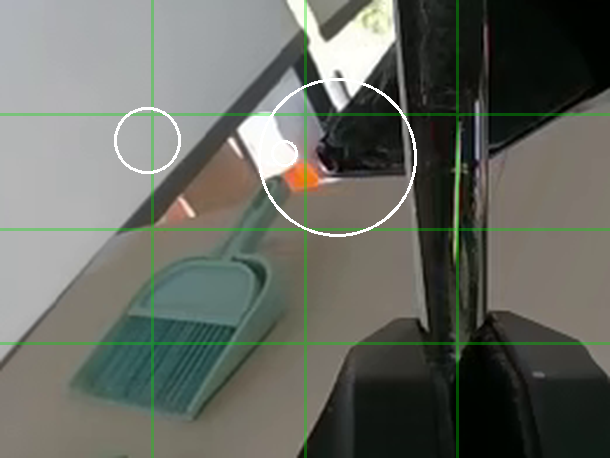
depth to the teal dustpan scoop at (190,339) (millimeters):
592
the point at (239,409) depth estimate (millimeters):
530
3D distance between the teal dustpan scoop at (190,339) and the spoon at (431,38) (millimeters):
518
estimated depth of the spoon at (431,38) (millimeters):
88
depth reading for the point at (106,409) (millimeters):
604
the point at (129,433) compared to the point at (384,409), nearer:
point at (384,409)
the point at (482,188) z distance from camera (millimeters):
93
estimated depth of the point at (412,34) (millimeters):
89
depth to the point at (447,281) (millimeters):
92
